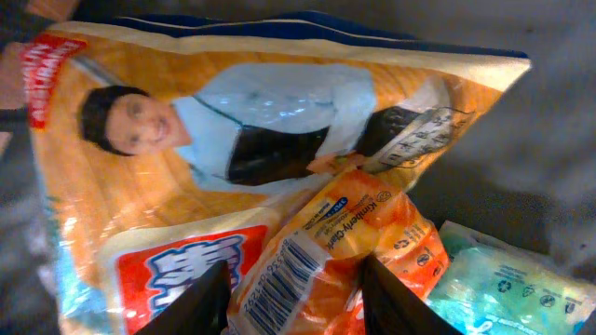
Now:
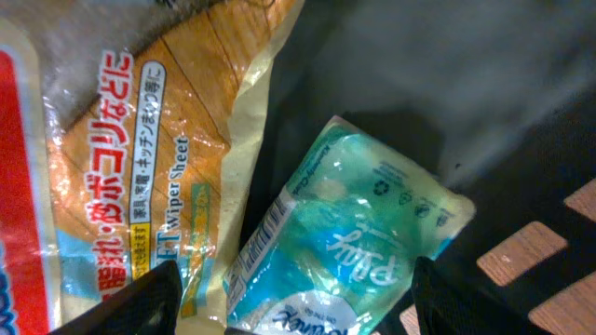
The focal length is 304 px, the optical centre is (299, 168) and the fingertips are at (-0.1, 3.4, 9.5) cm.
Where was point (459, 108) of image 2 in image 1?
[569, 192]
